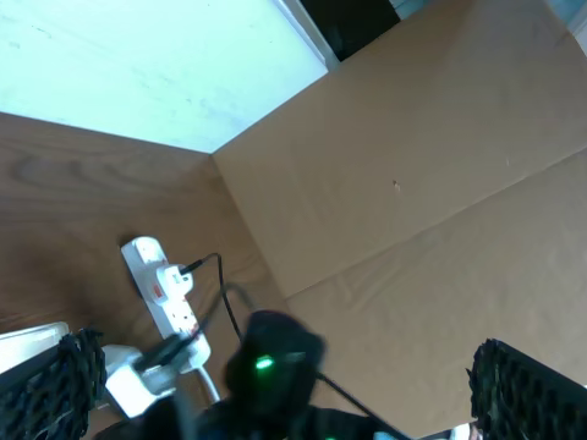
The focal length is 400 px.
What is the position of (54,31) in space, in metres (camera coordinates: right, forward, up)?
(-0.267, 0.436, 0.211)

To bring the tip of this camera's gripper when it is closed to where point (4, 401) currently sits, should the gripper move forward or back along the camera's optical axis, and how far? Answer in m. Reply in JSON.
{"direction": "back", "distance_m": 0.029}

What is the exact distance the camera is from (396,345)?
0.88 meters

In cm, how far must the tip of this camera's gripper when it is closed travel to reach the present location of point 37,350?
40.3

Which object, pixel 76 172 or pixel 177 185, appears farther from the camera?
pixel 177 185

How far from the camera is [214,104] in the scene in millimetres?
774

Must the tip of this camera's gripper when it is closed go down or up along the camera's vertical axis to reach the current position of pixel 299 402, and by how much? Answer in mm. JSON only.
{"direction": "down", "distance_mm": 106}

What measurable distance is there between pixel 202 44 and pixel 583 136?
0.70m

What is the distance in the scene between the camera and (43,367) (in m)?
0.08

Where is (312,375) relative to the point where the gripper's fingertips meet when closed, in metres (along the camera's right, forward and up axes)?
(0.016, 0.204, -0.084)

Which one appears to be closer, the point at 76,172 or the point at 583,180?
the point at 76,172

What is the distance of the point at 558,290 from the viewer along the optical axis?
771mm

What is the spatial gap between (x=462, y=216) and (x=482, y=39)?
34.7cm

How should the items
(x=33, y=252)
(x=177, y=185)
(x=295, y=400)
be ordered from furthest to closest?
(x=177, y=185) > (x=33, y=252) > (x=295, y=400)

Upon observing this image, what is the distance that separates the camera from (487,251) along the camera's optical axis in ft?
2.65

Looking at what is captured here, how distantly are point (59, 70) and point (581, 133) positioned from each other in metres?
0.86

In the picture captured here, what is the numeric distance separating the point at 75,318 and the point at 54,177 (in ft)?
0.65

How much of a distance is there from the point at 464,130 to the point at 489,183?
4.69 inches

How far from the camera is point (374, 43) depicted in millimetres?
838

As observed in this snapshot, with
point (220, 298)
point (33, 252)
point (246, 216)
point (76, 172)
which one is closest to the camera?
point (33, 252)

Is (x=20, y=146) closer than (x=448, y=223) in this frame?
Yes

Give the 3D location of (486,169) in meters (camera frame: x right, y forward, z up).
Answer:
(0.384, 0.793, 0.101)

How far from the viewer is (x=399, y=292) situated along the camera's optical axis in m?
0.87

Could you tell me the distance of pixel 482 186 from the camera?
0.80 metres

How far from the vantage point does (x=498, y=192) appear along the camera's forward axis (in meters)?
0.79

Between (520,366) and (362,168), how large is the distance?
31.91 inches

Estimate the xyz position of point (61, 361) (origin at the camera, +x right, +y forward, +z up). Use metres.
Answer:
(-0.049, 0.083, -0.030)
